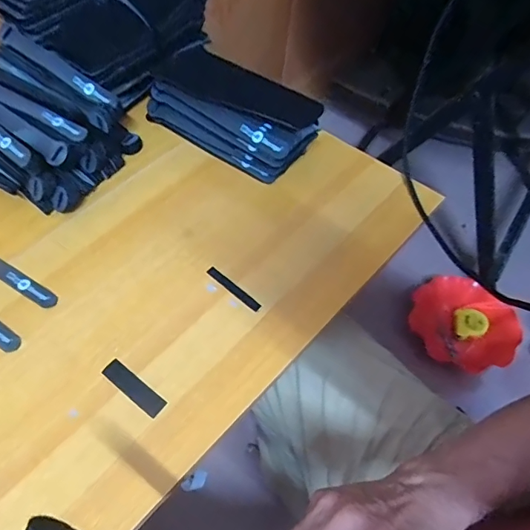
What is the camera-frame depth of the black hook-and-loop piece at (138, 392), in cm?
41.7
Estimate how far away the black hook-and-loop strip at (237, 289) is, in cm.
46.7
